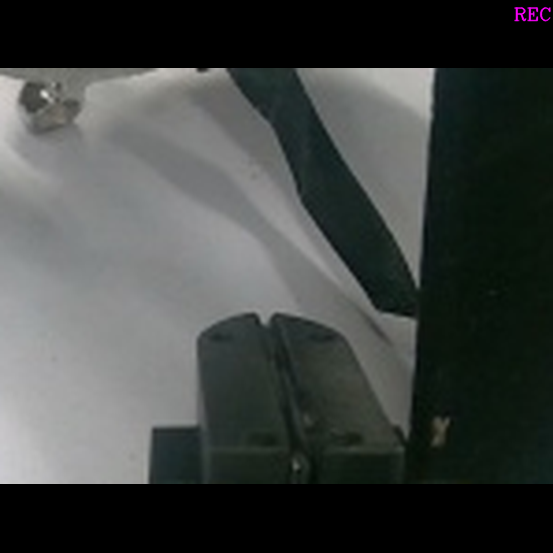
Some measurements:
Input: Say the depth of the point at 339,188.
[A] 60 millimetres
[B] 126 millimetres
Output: [B]
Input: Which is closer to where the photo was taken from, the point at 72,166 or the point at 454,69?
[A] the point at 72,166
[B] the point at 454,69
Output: [B]
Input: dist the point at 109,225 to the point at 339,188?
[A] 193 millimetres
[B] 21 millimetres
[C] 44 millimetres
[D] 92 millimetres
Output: [C]
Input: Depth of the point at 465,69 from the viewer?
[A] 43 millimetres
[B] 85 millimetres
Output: [B]
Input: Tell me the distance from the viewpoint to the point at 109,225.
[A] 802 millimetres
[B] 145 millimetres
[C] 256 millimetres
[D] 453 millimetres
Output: [B]
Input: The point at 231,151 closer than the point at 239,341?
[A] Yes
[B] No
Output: [B]
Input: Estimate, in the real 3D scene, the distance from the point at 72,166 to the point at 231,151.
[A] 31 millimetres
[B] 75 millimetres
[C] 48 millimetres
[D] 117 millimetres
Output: [A]
